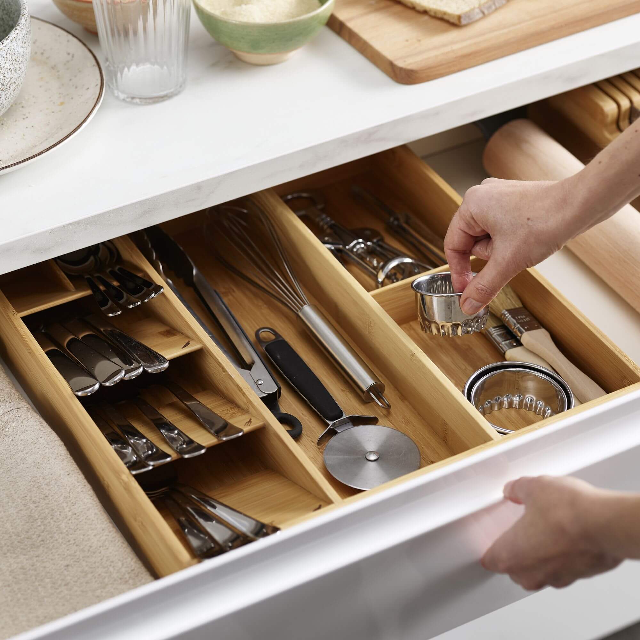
how big is the metal fluted cookie cutter at 517,390 lengthwise
(Unit: centimetres) Format: JSON -> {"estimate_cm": 8.5}
The pastry brush at 542,343 and the pizza cutter at 343,432: distance in centimetres? Format: JSON -> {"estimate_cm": 18.1}
Where along the depth axis is the kitchen tongs at 222,318, counting from the camera in centimetres? Format: JSON -> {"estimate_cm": 97.1}
